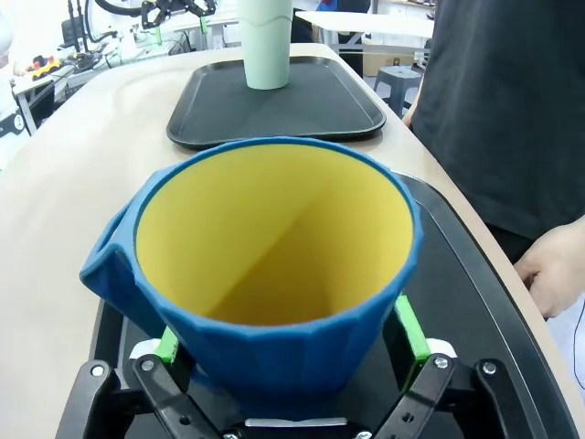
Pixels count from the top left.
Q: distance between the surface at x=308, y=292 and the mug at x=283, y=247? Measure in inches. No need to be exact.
1 inch

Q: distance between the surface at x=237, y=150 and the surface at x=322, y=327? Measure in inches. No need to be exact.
3 inches

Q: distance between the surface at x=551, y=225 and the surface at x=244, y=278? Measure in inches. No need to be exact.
12 inches

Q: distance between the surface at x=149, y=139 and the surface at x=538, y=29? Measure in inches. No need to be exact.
18 inches

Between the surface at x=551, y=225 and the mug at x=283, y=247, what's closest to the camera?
the mug at x=283, y=247

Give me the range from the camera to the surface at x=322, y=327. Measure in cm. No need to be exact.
7 centimetres

